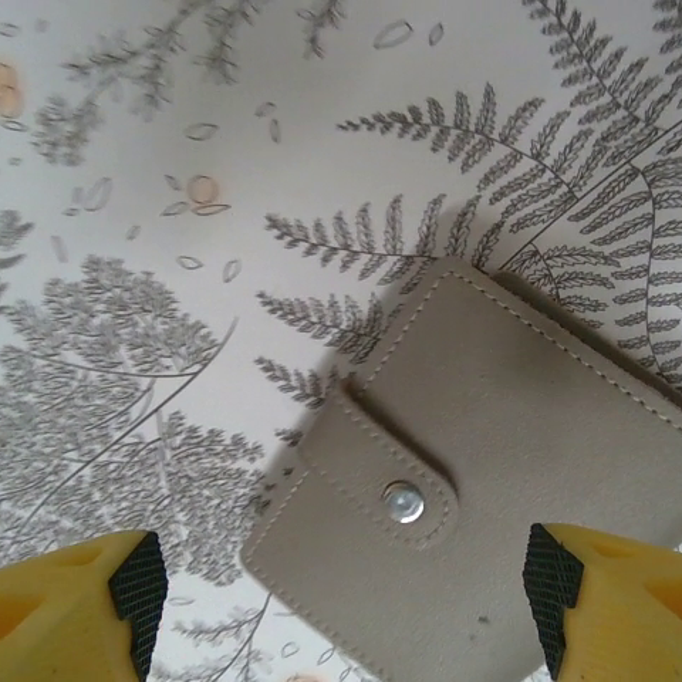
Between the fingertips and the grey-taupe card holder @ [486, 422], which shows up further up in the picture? The grey-taupe card holder @ [486, 422].
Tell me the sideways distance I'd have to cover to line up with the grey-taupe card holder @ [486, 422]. Right: 0.034 m.
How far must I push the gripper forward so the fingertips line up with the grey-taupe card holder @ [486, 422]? Approx. 0.041 m.
